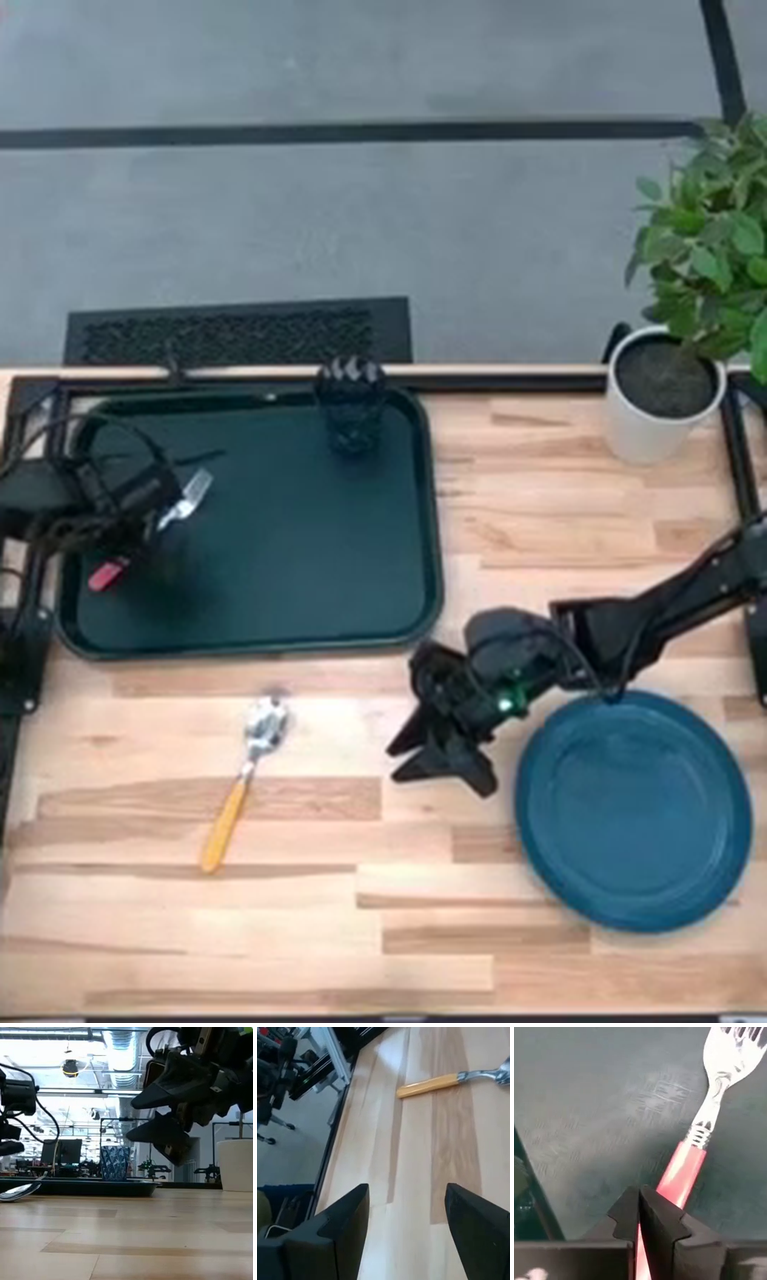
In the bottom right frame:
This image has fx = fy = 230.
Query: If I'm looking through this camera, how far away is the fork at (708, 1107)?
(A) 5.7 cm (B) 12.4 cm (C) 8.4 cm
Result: B
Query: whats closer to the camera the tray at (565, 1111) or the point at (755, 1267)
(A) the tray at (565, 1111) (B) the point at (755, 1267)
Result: B
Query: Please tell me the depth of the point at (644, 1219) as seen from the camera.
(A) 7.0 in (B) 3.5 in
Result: B
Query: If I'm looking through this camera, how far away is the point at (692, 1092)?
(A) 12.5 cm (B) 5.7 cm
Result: A
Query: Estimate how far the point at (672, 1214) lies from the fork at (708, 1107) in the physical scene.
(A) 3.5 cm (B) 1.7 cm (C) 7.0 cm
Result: C
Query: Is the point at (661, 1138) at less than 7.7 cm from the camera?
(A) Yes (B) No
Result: B
